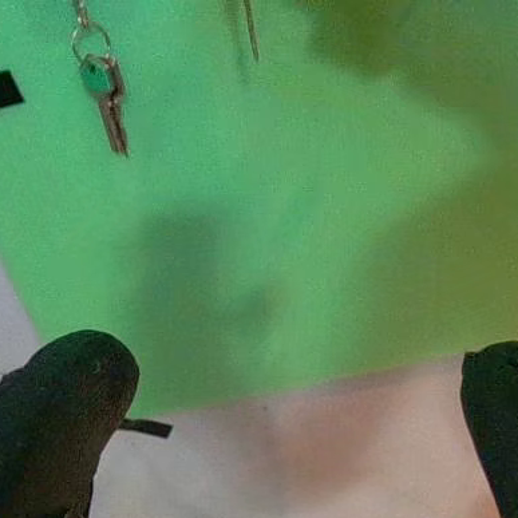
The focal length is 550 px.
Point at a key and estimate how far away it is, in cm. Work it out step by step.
Position in the image: (99, 70)
Opposite edges: (94, 55), (127, 154)
Apparent size = sqrt((127 - 94)**2 + (154 - 55)**2) = 104 px
Physical size ~ 5.3 cm
Distance = focal length * physical size / apparent size = 550 * 5.3 / 104 = 28.0 cm
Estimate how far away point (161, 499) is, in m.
0.504
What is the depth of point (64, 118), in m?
0.293
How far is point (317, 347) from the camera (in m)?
0.415
